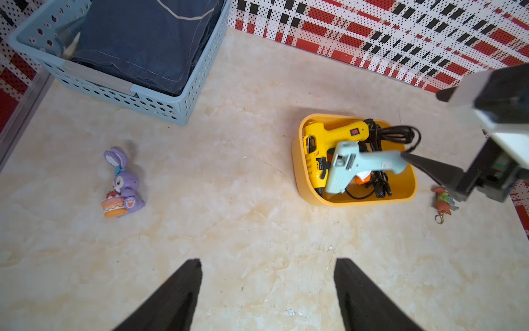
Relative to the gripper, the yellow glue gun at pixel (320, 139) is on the right.
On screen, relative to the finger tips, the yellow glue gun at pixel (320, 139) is higher.
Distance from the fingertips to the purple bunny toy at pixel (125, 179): 0.25 m.
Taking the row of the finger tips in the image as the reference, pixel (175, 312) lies below it.
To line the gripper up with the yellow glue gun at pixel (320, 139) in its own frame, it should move 0.09 m right and 0.02 m down.
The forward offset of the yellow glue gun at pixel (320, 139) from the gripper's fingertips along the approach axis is 0.24 m.
